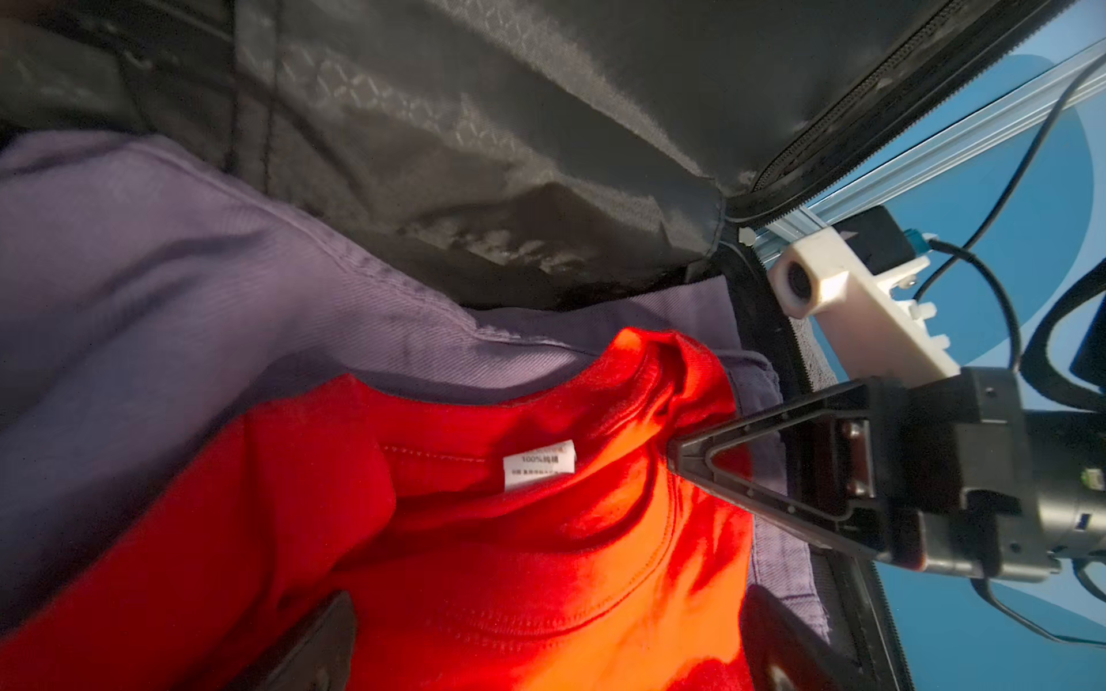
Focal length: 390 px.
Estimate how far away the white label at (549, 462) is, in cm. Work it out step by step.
True span ≈ 2.8 cm
Edge pixels: (505, 474), (576, 455)
Apparent span = √((576 − 505)² + (474 − 455)²) = 73 px
Distance from the camera = focal length × true span / apparent span = 390 × 2.8 / 73 = 15.0 cm
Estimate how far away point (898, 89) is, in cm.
19.6
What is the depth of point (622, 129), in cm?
15.7
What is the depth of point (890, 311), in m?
0.156
